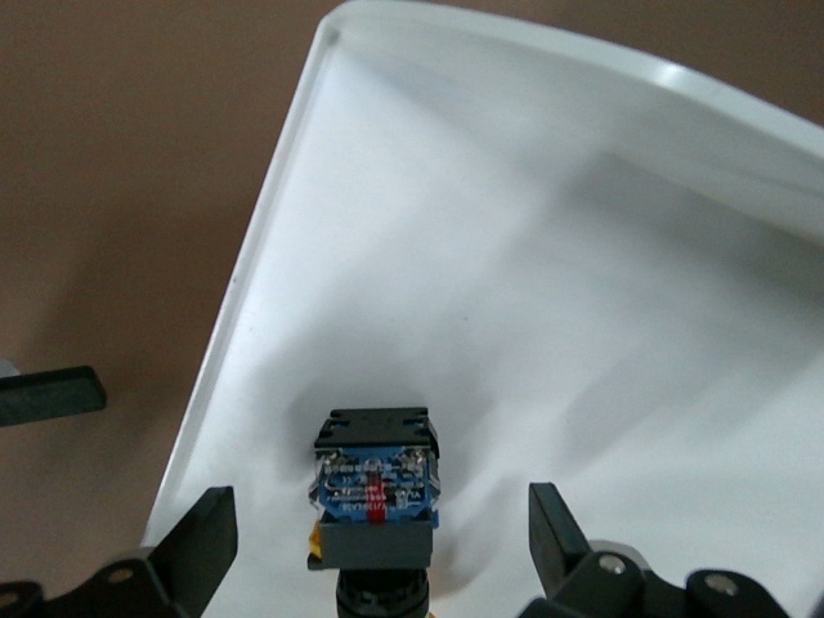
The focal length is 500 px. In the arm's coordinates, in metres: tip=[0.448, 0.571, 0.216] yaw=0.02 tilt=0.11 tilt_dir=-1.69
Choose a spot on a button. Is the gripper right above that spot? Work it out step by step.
Button: pixel (375, 496)
Spot straight below the gripper: (382, 492)
Offset right in the image ~ 0.000 m
Offset up in the image ~ 0.015 m
Image right, in the arm's axes = (cos(yaw), sin(yaw)) = (cos(0.02), sin(0.02)) = (1.000, 0.020)
Image up, in the arm's axes = (-sin(yaw), cos(yaw)) = (-0.020, 1.000)
Move = offset right * image right + offset up * image up = 0.000 * (1.000, 0.020) + 0.015 * (-0.020, 1.000) = (0.000, 0.015) m
New position = tip + move = (0.448, 0.571) + (0.000, 0.015) = (0.448, 0.586) m
Length of the move = sqrt(0.000**2 + 0.015**2) = 0.015 m
Lined up (within 0.02 m)? 0.015 < 0.02, so yes
